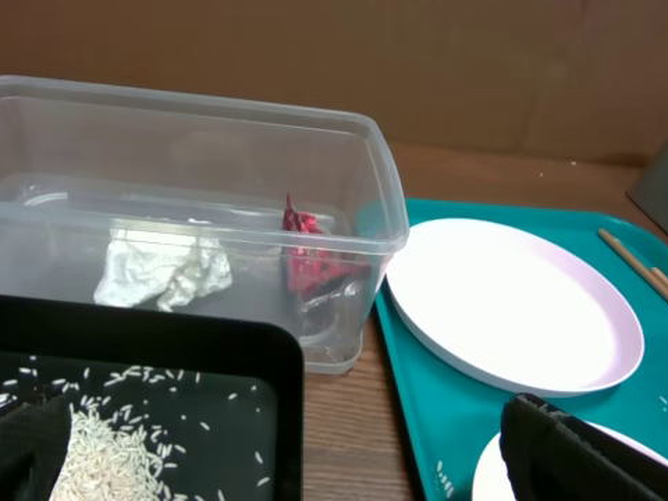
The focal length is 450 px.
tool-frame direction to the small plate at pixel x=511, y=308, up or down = down
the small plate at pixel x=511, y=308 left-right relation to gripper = right
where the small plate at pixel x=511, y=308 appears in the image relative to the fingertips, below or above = above
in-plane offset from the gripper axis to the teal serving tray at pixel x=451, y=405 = right 10.3 cm, then down 13.9 cm
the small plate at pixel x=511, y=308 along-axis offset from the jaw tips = 22.7 cm
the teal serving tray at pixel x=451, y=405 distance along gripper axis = 14.1 cm
